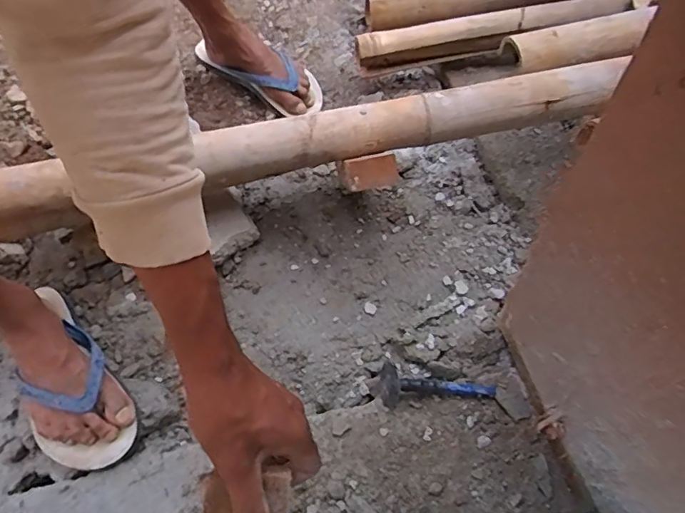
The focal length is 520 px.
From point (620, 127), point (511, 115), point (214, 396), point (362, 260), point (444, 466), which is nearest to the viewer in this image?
point (214, 396)

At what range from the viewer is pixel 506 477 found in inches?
23.83

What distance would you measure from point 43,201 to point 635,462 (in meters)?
0.692

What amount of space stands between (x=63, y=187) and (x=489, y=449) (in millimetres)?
602

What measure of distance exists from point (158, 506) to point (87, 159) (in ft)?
1.509

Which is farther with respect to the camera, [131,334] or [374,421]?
[131,334]

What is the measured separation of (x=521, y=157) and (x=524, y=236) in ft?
0.477

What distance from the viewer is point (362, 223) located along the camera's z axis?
2.702 feet

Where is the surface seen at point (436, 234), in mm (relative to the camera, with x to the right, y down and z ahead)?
(147, -35, 816)

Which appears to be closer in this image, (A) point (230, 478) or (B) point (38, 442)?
(A) point (230, 478)

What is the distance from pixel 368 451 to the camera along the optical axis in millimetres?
622

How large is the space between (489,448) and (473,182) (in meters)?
0.429

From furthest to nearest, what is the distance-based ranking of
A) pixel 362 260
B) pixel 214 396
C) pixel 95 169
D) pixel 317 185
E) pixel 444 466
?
pixel 317 185 → pixel 362 260 → pixel 444 466 → pixel 214 396 → pixel 95 169

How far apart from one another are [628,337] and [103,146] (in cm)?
40.4

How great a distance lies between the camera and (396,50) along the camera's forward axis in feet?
2.991

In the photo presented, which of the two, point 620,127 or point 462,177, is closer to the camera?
point 620,127

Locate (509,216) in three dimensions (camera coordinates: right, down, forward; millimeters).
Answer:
(264, -63, 824)

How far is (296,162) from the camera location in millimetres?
662

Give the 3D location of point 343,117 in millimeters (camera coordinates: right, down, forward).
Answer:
(1, -177, 661)

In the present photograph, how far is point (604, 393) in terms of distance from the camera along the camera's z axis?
0.484 metres

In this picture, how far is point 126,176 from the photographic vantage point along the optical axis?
293 mm

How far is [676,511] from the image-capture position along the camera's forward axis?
0.424m

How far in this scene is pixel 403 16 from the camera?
98.9cm
